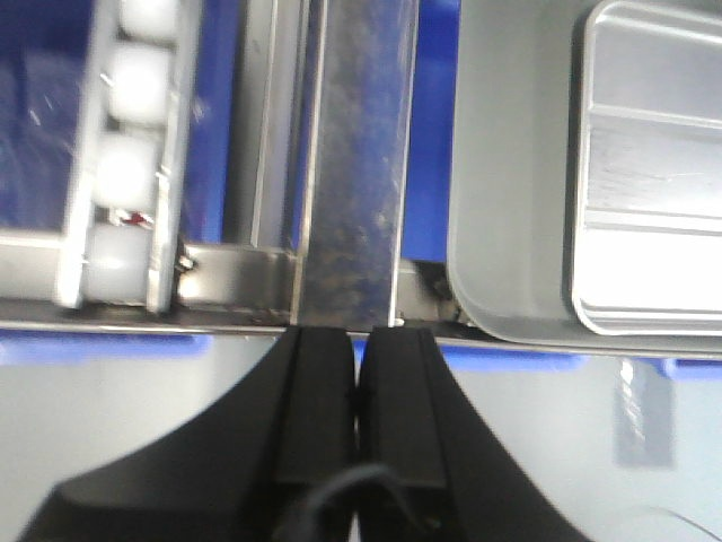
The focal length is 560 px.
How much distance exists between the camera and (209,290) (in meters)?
0.223

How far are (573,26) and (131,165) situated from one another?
201 millimetres

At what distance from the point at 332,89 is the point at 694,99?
0.592ft

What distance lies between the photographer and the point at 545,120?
0.817 feet

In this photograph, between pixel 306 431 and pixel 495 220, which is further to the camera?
pixel 495 220

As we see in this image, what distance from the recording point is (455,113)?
23.5 centimetres

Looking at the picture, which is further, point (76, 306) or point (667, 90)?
point (667, 90)

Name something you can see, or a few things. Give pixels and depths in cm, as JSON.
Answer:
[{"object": "silver tray", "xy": [654, 192], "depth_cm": 25.8}]

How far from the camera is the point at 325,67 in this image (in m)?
0.216

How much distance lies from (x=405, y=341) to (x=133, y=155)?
15.5cm

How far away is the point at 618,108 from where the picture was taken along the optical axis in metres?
0.259

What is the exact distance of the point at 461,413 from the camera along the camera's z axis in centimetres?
8.4

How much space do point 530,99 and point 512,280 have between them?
0.081 m

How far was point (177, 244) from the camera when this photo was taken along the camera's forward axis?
216 millimetres

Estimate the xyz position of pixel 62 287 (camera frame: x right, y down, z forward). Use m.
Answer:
(-0.104, 0.015, 0.205)

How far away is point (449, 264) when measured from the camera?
0.734ft

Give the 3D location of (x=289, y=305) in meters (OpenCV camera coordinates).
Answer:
(-0.023, 0.023, 0.218)

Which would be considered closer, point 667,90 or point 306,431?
point 306,431
